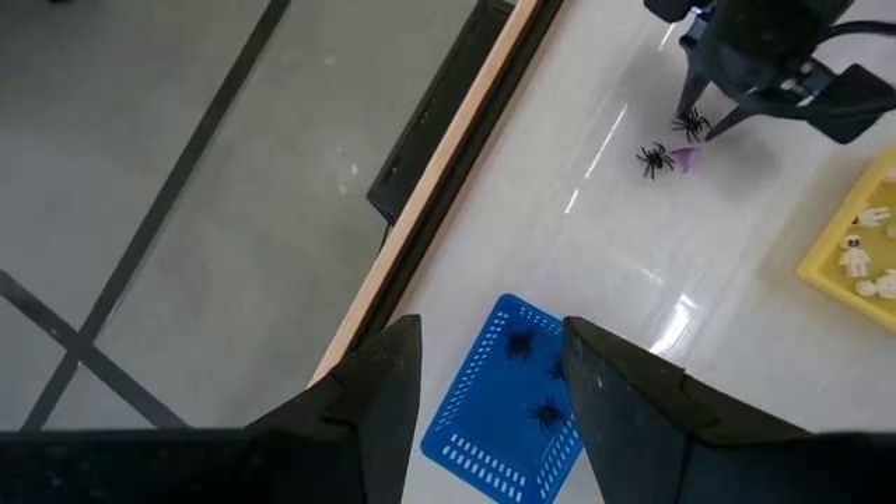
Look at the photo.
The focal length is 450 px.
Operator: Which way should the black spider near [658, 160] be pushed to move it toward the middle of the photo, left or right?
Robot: left
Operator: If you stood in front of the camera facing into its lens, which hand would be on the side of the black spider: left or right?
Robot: left
